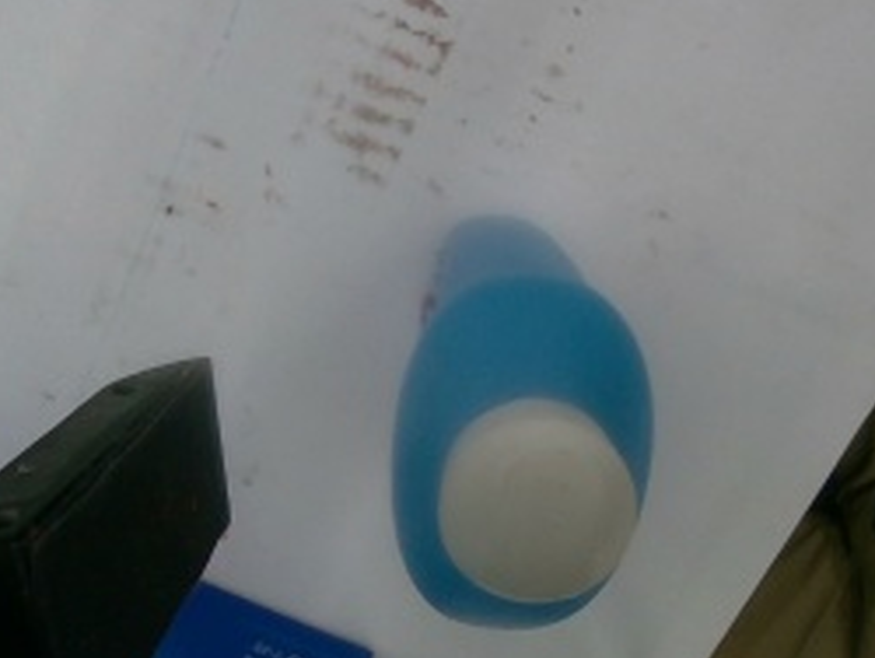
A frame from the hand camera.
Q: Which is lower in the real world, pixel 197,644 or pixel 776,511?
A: pixel 776,511
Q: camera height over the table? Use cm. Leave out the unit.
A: 30.2
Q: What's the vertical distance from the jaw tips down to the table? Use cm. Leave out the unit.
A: 19.3
